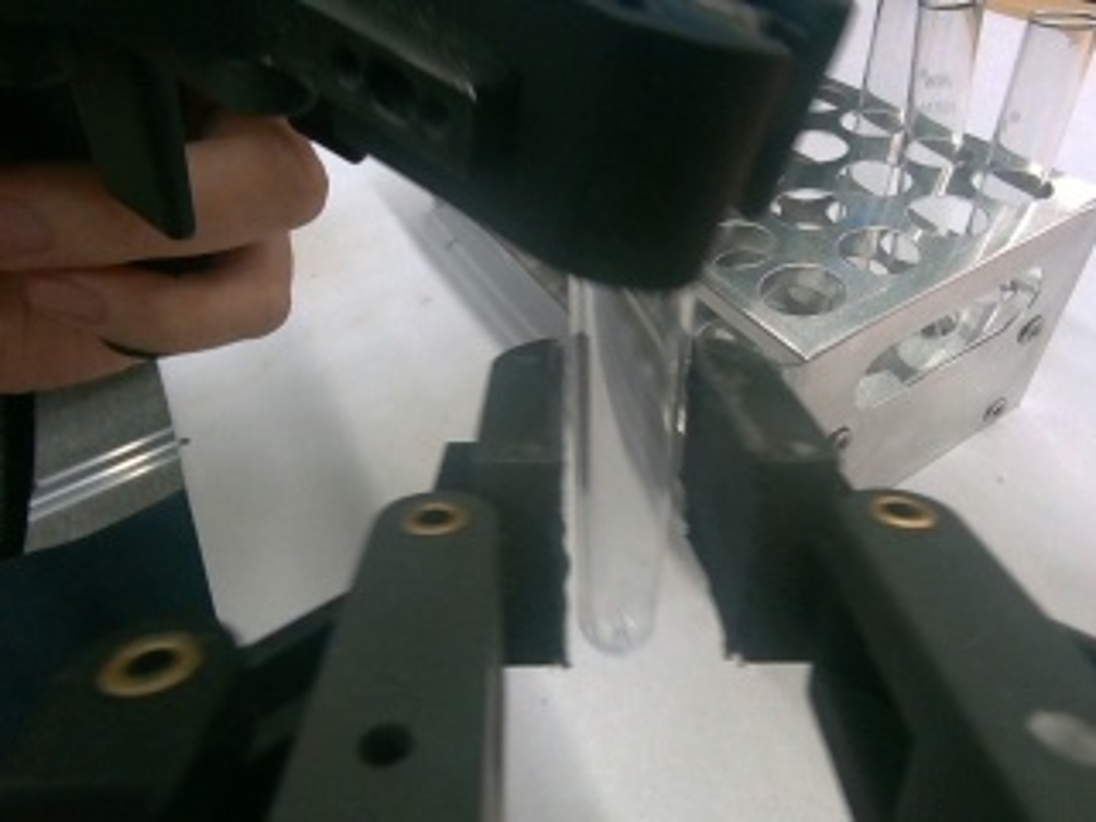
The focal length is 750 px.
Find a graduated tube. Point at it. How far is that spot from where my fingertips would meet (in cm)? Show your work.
Where the fingertips would meet: at (629, 454), depth ≈ 11.2 cm
Graduated tube: at (1039, 101), depth ≈ 17.2 cm
Ahead = object depth − fingertip depth = 17.2 − 11.2 = 6.0 cm
Right of the fingertips ≈ 10.0 cm
Down from the fingertips ≈ -7.9 cm
Distance = √(ahead² + right² + down²) = √(6.0² + 10.0² + (-7.9)²) = 14.1 cm
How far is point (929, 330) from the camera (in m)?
0.188
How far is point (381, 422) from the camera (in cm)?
25.8
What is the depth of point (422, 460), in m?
0.244
